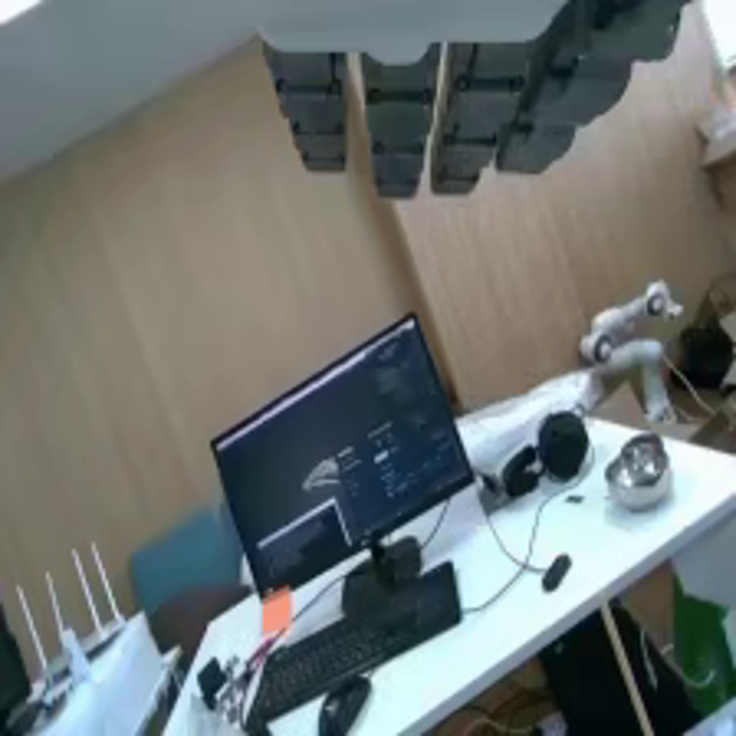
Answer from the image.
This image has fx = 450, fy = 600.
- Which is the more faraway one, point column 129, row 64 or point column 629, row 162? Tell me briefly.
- Point column 629, row 162 is more distant.
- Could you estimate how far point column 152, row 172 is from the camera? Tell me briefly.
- Point column 152, row 172 sits about 9.0 feet away.
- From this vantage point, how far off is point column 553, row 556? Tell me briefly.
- I'd estimate 2.7 feet.
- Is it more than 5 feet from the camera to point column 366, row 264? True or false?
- true
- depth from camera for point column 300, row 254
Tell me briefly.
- I'd say 9.1 feet.
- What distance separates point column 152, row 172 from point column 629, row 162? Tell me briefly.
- 9.8 feet
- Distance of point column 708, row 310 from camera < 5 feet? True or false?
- false
